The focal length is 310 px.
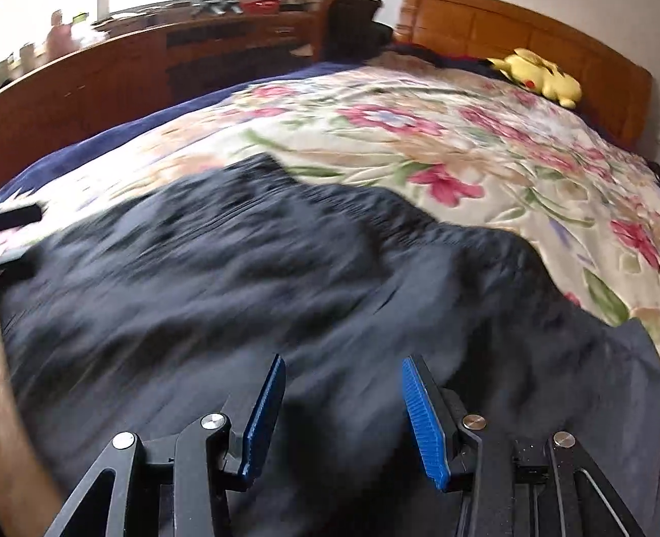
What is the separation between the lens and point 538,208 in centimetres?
36.1

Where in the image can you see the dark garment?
[244, 292]

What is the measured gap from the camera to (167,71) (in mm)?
913

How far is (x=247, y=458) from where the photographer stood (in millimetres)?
64

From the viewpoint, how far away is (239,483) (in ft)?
0.197

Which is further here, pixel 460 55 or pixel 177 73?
pixel 460 55

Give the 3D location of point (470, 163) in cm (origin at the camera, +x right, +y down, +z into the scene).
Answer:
(21.1, -16.0, 42.6)

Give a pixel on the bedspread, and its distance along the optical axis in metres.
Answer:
(448,149), 0.456 metres

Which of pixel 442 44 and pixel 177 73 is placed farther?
pixel 442 44

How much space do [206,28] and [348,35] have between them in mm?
589

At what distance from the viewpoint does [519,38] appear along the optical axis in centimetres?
103.4

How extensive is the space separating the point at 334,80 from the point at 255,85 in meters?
0.216

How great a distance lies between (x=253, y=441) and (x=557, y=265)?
0.341 metres

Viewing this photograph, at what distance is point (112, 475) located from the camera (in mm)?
49

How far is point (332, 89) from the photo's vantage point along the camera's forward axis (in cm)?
67.8

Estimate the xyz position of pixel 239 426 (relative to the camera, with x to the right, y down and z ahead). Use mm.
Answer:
(-24, 40, 72)

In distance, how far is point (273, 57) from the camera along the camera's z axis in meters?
1.320

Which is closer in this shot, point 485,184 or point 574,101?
point 485,184

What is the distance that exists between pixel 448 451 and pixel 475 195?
358 mm
